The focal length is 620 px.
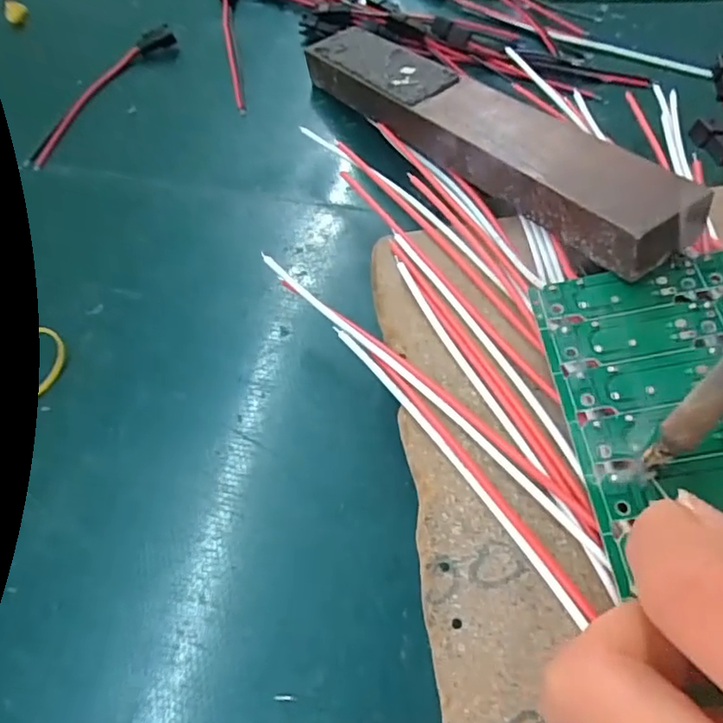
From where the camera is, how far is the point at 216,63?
0.309m

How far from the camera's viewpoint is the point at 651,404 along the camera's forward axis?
0.155 metres

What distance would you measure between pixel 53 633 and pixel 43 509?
0.124ft

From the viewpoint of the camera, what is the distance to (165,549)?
18.5cm

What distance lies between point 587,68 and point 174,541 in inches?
10.20

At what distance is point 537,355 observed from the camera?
178 millimetres

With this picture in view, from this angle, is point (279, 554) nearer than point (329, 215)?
Yes

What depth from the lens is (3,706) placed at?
0.549 ft

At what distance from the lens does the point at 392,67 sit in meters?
0.243

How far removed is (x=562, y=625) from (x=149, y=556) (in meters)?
0.117

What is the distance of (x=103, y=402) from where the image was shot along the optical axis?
0.695 feet

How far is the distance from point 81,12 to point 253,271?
0.209 m

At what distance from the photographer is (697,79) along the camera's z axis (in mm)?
273

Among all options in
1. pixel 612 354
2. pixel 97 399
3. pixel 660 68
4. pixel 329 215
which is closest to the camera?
pixel 612 354

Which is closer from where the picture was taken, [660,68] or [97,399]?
[97,399]

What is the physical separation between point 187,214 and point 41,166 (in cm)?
7.7

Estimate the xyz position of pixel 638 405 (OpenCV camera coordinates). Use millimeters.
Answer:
(70, 11, 156)

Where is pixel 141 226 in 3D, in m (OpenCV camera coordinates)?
(-0.090, -0.055, 0.253)

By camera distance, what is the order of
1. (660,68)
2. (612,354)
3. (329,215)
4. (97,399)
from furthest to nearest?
(660,68), (329,215), (97,399), (612,354)

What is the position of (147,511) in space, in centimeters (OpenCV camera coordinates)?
(-6.6, 4.6, 19.1)

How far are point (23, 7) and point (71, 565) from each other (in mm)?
312

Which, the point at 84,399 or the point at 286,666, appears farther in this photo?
the point at 84,399

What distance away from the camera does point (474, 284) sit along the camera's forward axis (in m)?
0.193
